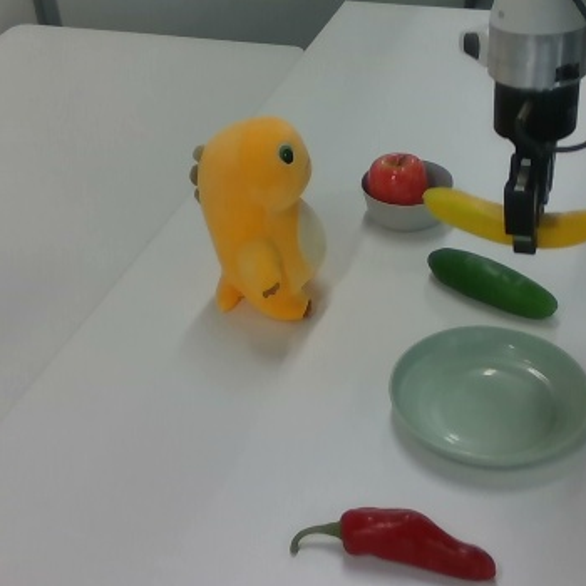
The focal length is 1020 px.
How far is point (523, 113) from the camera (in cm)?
90.6
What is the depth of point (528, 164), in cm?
92.8
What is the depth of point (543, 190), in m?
0.952
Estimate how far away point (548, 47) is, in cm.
86.1
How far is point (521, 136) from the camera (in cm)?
91.7
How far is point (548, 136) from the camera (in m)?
0.912
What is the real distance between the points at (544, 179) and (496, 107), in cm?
8.2
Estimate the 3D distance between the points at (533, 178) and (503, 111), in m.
0.068
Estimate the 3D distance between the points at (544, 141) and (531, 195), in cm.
5.0
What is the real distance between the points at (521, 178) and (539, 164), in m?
0.028
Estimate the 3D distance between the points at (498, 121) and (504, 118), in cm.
1.2
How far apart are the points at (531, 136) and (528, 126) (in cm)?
1.0
